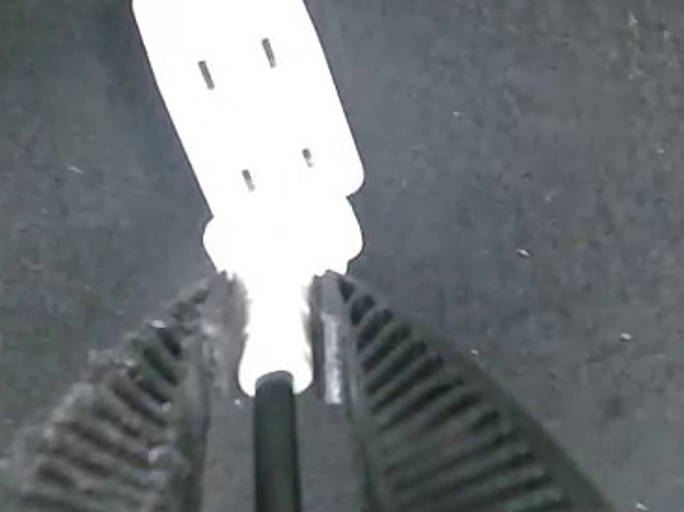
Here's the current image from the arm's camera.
1. The surface at x=366, y=157 and the white plug at x=274, y=345: which is further from the camera?
the surface at x=366, y=157
2. What's the depth to the surface at x=62, y=246? Give it in mm.
184 mm
3. Need depth of the surface at x=491, y=213 from the camera. Give it in mm.
190 mm
4. Need depth of the surface at x=643, y=257 from the camera. Give it in mm.
200 mm
5. For this image, determine the depth of the surface at x=25, y=414. Give it in mm.
203 mm
6. What depth does the camera see the surface at x=230, y=56 at? Give it in mm.
149 mm
7. Next, the distance between the white plug at x=274, y=345 and the surface at x=25, y=414. Give it in mm.
104 mm
